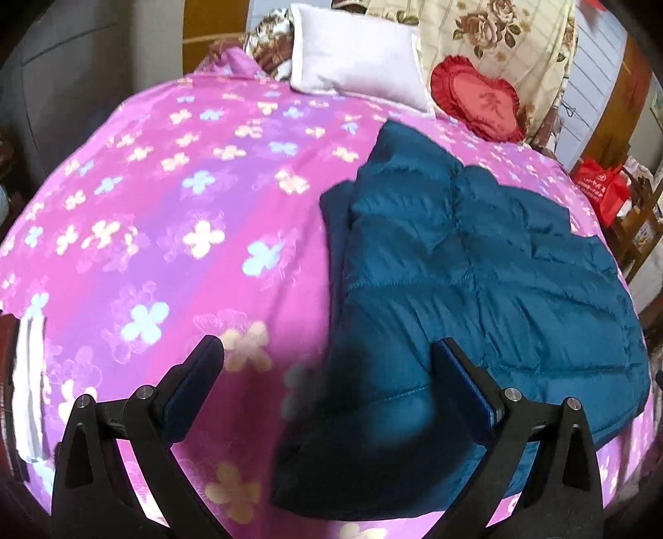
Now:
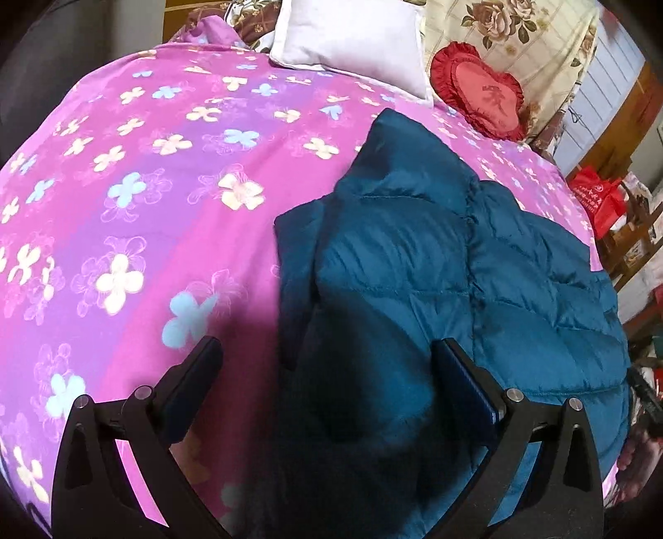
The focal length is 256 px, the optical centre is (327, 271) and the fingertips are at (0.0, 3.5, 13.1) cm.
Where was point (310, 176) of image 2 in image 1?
[340, 173]
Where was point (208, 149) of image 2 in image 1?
[260, 156]
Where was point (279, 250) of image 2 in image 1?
[325, 215]
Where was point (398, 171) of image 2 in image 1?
[396, 159]
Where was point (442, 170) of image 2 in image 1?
[432, 159]
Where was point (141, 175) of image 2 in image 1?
[210, 172]
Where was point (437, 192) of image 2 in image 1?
[429, 171]
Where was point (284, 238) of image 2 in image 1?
[326, 210]
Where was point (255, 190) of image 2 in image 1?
[301, 182]
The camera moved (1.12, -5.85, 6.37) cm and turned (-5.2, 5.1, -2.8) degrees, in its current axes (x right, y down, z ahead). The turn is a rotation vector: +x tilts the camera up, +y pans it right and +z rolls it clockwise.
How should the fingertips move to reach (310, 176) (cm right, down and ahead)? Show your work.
In image 1: (340, 173)
Lens distortion: too large to triangulate
Depth by eye ≈ 21.3 cm
Right of the camera ≈ -1.5 cm
Down from the camera ≈ -8.3 cm
From the fingertips = (right, down, depth) − fingertips = (-1.5, -8.3, 21.3) − (0.0, 3.5, 13.1) = (-1.5, -11.8, 8.2) cm
Between the fingers? no
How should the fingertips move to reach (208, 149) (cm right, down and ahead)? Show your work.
In image 1: (260, 156)
Lens distortion: too large to triangulate
Depth by eye ≈ 20.1 cm
Right of the camera ≈ -11.2 cm
Down from the camera ≈ -11.5 cm
From the fingertips = (right, down, depth) − fingertips = (-11.2, -11.5, 20.1) − (0.0, 3.5, 13.1) = (-11.2, -15.0, 7.0) cm
Between the fingers? no
